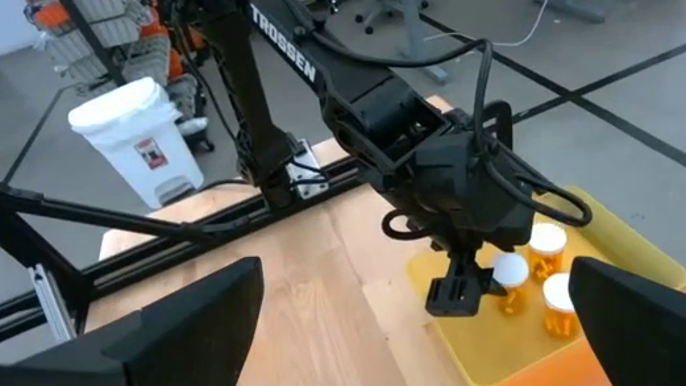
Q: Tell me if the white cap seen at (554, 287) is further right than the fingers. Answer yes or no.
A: Yes
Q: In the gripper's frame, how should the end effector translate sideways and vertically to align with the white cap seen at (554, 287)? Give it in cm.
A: 18.0 cm to the right, then 18.9 cm down
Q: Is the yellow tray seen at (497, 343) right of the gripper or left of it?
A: Right
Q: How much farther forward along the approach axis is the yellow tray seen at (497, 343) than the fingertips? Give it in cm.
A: 30.5 cm
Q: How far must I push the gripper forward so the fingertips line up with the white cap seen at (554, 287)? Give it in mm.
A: 292 mm
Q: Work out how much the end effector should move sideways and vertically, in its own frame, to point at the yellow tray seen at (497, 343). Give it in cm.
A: 13.0 cm to the right, then 27.1 cm down
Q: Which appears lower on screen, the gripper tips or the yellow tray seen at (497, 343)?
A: The yellow tray seen at (497, 343)
